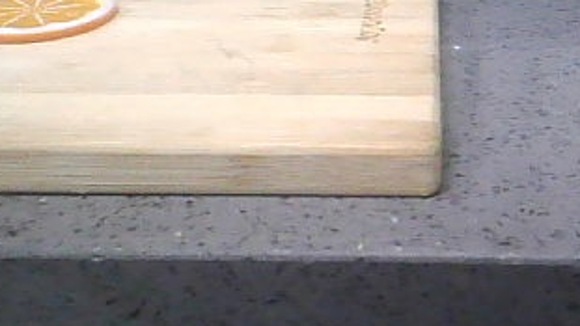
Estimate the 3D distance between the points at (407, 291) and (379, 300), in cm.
0.8
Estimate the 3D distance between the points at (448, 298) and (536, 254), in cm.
2.7
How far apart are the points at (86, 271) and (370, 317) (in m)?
0.078
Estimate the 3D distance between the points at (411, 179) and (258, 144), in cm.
4.6
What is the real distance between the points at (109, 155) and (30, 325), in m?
0.051
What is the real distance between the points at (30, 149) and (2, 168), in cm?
1.0
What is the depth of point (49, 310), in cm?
25.3
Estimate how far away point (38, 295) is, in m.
0.251
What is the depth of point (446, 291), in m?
0.248
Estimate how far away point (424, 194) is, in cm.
26.9
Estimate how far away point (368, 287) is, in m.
0.249
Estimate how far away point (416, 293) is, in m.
0.249
